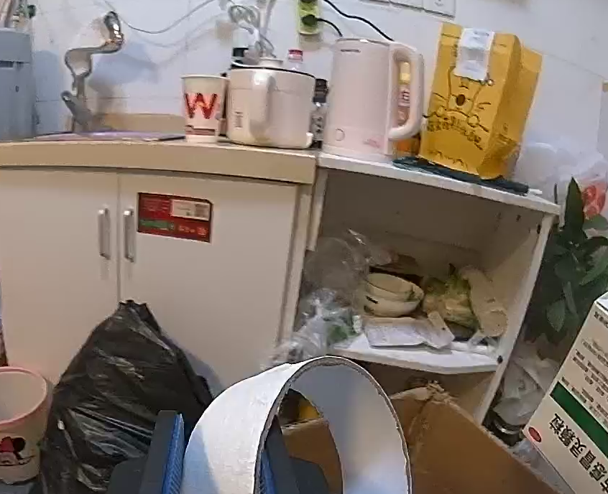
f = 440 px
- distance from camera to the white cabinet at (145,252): 80.7 cm
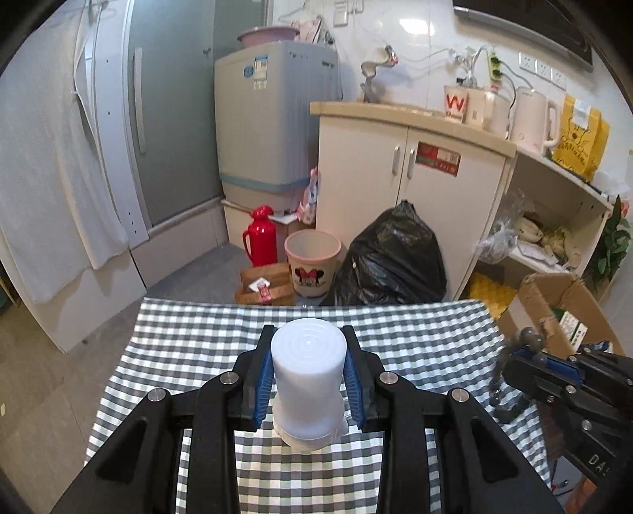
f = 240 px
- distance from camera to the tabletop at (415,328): 31.9 cm
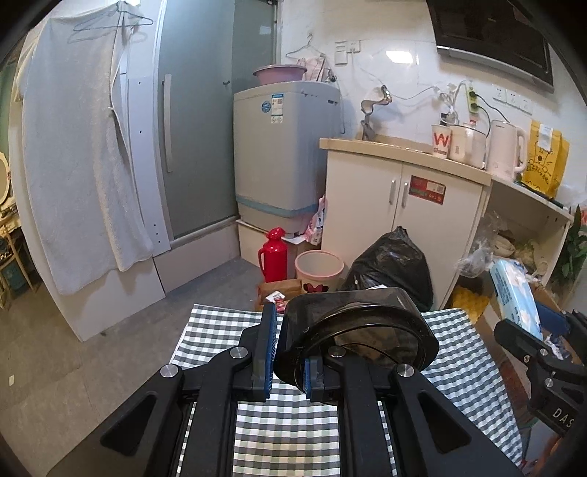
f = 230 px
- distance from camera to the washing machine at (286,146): 93.3 cm
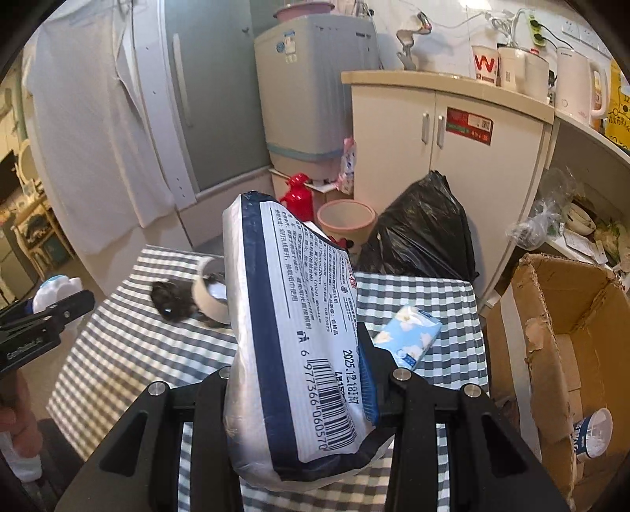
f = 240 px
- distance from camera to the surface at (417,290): 28.7 cm
